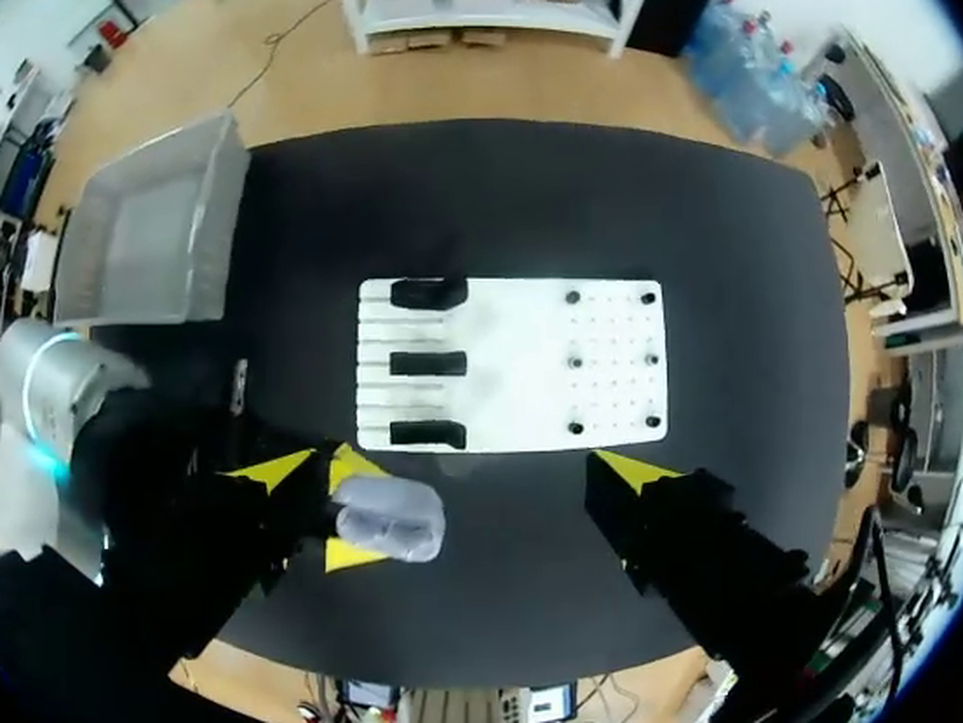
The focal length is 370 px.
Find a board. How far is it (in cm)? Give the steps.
Location: (526, 368)
Opposite edges: (511, 279), (511, 452)
Size in pixels = 452 - 279 = 173 px
Real size ≈ 15.7 cm
Distance = focal length × real size / size in pixels = 370 × 15.7 / 173 = 33.6 cm
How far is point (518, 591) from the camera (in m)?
0.302
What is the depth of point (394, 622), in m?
0.295
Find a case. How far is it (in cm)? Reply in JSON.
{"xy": [389, 520], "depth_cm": 14.5}
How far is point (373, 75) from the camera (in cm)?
125.6
